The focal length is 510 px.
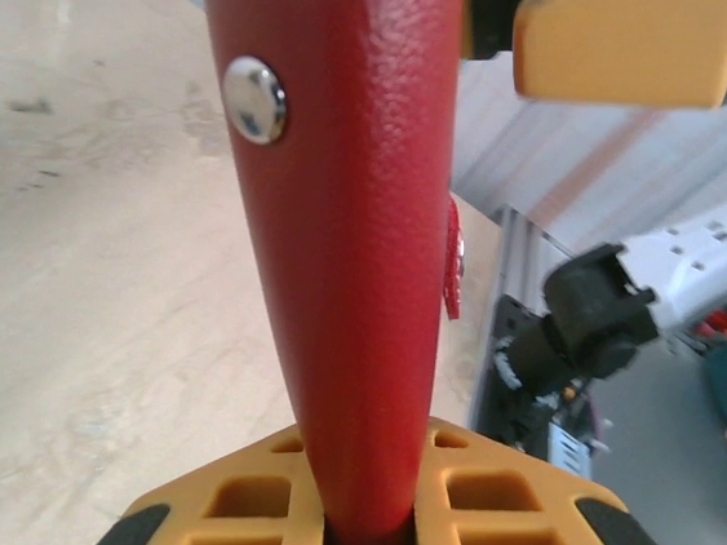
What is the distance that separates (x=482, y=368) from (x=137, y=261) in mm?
313

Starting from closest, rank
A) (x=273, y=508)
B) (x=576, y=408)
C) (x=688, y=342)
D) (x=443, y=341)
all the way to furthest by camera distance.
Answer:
(x=273, y=508) < (x=443, y=341) < (x=576, y=408) < (x=688, y=342)

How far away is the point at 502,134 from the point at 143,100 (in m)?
0.450

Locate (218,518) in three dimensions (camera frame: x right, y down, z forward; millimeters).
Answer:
(-18, 30, 62)

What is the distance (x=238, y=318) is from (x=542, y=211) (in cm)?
51.3

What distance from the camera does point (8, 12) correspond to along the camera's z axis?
444 mm

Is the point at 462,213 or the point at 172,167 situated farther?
the point at 462,213

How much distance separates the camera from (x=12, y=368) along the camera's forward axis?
273 mm

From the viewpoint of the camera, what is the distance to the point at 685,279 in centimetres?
36.2

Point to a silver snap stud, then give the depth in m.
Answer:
[255,100], 0.039 m

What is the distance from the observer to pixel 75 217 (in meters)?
0.350

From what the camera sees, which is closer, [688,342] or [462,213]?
[462,213]

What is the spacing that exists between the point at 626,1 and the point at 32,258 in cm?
35.0

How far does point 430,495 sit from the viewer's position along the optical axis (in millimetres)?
66

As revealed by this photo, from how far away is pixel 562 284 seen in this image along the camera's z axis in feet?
1.341

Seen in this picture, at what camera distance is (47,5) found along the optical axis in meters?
0.478

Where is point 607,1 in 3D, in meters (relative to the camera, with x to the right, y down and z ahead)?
(0.037, -0.041, 0.073)

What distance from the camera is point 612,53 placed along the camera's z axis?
0.258ft
